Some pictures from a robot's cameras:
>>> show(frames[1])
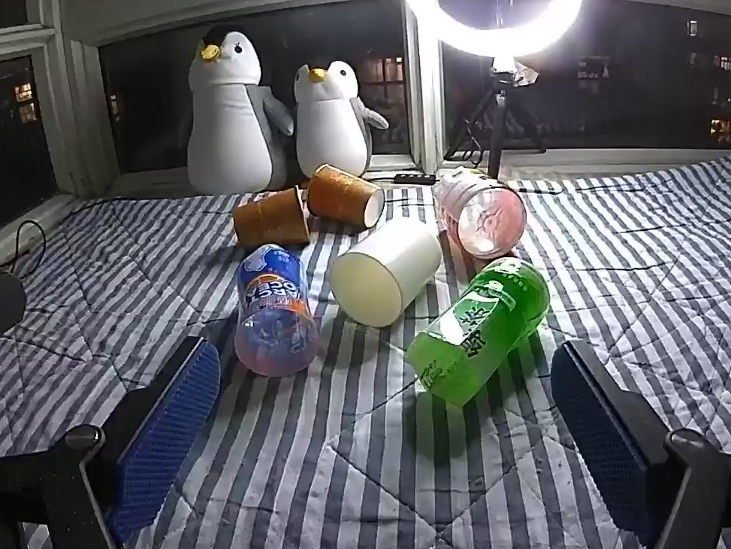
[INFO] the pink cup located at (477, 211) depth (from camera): 48.5 centimeters
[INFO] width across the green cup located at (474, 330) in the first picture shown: 5.6 centimeters
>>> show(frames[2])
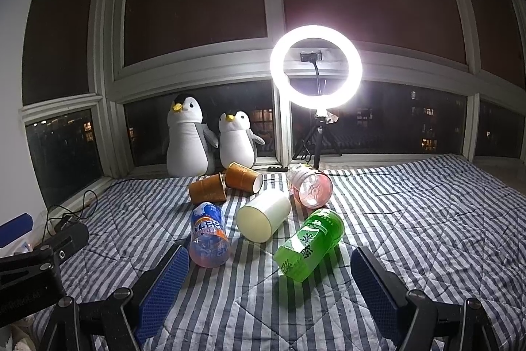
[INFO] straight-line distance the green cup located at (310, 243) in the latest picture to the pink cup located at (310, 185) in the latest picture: 19.6 centimeters
